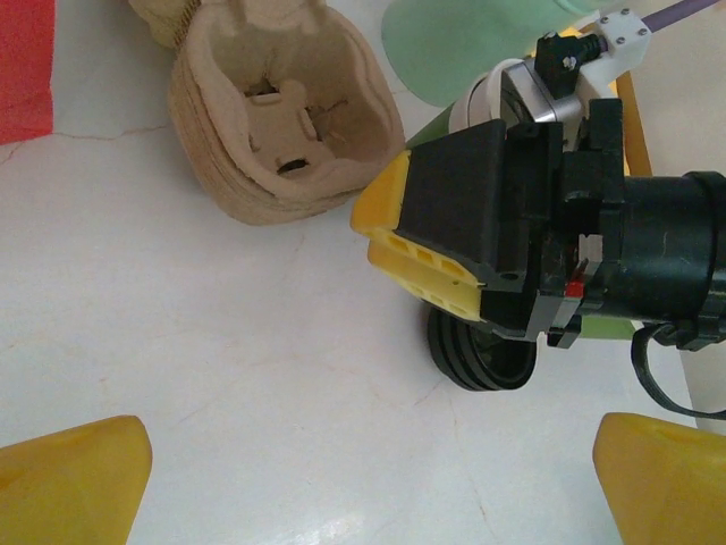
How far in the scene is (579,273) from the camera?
142 mm

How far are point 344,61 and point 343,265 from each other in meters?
0.134

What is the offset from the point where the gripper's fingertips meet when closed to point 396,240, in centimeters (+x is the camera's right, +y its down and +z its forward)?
(1.1, -4.7, 7.9)

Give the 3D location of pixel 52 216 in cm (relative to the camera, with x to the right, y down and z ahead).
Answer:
(-15.9, -2.8, 22.6)

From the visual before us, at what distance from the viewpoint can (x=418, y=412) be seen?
0.335 meters

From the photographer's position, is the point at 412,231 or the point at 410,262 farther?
the point at 410,262

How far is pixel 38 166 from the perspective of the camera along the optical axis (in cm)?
22.6

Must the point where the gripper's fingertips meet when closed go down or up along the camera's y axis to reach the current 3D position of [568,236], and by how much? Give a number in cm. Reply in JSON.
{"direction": "up", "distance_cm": 4.7}

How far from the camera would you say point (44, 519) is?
6.7cm

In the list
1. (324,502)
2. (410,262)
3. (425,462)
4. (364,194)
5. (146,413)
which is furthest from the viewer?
(425,462)

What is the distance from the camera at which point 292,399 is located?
281 mm

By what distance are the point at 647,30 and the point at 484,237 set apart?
12.3 centimetres

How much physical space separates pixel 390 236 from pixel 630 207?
3.32 inches

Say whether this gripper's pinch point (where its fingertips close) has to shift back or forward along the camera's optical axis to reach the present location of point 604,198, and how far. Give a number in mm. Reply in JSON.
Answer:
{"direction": "forward", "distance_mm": 42}

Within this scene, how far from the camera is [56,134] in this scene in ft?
0.763

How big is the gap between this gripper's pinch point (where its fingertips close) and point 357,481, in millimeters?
229

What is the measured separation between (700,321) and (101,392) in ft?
0.864

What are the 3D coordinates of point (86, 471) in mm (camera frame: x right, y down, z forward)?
(-48, 34, 76)

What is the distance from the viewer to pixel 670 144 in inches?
25.88

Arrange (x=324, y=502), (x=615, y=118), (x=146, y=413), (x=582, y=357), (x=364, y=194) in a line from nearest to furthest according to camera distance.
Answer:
(x=615, y=118), (x=364, y=194), (x=146, y=413), (x=324, y=502), (x=582, y=357)

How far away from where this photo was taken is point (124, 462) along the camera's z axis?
87 mm

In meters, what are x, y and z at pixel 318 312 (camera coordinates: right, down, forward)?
(-0.031, 0.028, 0.302)

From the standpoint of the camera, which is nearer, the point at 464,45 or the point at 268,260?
the point at 268,260

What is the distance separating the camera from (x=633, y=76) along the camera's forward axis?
68.9 cm

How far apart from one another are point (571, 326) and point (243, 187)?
15.4cm

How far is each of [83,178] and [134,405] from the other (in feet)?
0.405

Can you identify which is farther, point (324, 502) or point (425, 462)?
point (425, 462)
